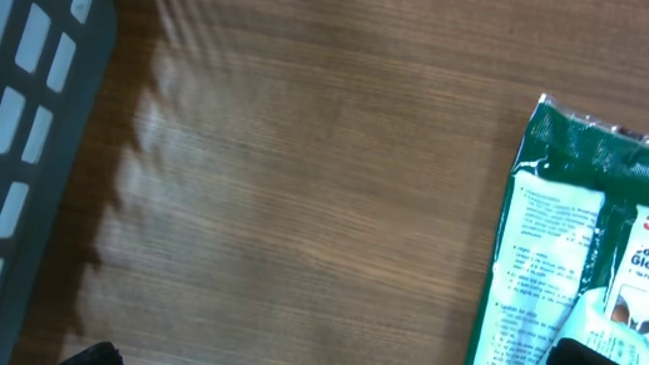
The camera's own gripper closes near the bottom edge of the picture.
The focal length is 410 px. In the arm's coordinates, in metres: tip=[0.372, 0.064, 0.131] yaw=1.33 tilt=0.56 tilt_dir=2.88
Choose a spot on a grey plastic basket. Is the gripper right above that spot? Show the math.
Grey plastic basket: at (23, 43)
Where the gripper would land: (331, 303)
Offset right in the picture ≈ -0.127 m
Offset up in the picture ≈ 0.111 m
Picture right, in the arm's axes = (cos(yaw), sin(yaw)) = (cos(1.33), sin(1.33)) = (0.238, 0.971)
Picture up, in the arm's axes = (-sin(yaw), cos(yaw)) = (-0.971, 0.238)
Move = offset right × picture right + offset up × picture up = -0.127 × (0.238, 0.971) + 0.111 × (-0.971, 0.238) = (-0.138, -0.097) m
Goal = tip + move = (0.372, 0.064) + (-0.138, -0.097) = (0.234, -0.033) m
Distance to move = √((-0.138)² + (-0.097)²) = 0.169 m
Lined up (within 0.02 m)? 0.169 ≥ 0.02, so no
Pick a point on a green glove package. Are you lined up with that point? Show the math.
Green glove package: at (615, 227)
Where the gripper would land: (331, 303)
Offset right in the picture ≈ 0.164 m
Offset up in the picture ≈ 0.045 m
Picture right, in the arm's axes = (cos(yaw), sin(yaw)) = (cos(1.33), sin(1.33)) = (0.238, 0.971)
Picture up, in the arm's axes = (-sin(yaw), cos(yaw)) = (-0.971, 0.238)
Move = offset right × picture right + offset up × picture up = 0.164 × (0.238, 0.971) + 0.045 × (-0.971, 0.238) = (-0.005, 0.170) m
Goal = tip + move = (0.372, 0.064) + (-0.005, 0.170) = (0.367, 0.234) m
Distance to move = √((-0.005)² + 0.170²) = 0.170 m
Lined up (within 0.02 m)? 0.170 ≥ 0.02, so no
